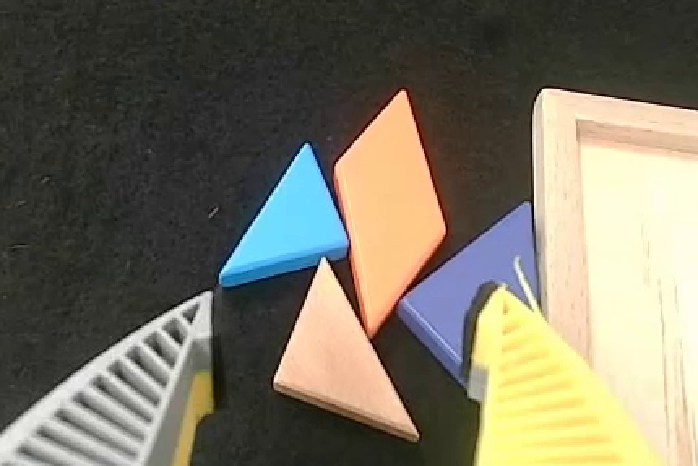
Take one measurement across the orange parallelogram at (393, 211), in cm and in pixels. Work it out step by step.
True size ~ 2.5 cm
Endpoints: (344, 221), (438, 203)
Size in the image = sqrt((438 - 344)**2 + (221 - 203)**2) = 96 px
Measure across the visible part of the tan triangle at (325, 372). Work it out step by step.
True size ~ 2.3 cm
Endpoints: (285, 394), (373, 348)
Size in the image = sqrt((373 - 285)**2 + (394 - 348)**2) = 99 px
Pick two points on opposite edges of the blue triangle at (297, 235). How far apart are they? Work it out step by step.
True size ~ 2.2 cm
Endpoints: (259, 211), (333, 259)
Size in the image = sqrt((333 - 259)**2 + (259 - 211)**2) = 88 px
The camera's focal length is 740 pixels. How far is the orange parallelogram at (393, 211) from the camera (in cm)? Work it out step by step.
Distance from the camera = focal length * true size / size in the image = 740 * 2.5 / 96 = 19.3 cm
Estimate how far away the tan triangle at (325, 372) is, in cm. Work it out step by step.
Distance from the camera = focal length * true size / size in the image = 740 * 2.3 / 99 = 17.2 cm
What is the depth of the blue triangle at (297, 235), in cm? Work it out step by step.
Distance from the camera = focal length * true size / size in the image = 740 * 2.2 / 88 = 18.5 cm
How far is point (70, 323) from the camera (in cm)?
18.3
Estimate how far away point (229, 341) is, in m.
0.182
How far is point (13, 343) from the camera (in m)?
0.180
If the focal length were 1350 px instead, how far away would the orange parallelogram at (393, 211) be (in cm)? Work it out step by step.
Distance from the camera = focal length * true size / size in the image = 1350 * 2.5 / 96 = 35.2 cm
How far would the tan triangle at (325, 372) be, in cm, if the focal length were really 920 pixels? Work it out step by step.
Distance from the camera = focal length * true size / size in the image = 920 * 2.3 / 99 = 21.4 cm
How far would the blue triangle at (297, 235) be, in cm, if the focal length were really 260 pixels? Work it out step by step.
Distance from the camera = focal length * true size / size in the image = 260 * 2.2 / 88 = 6.5 cm
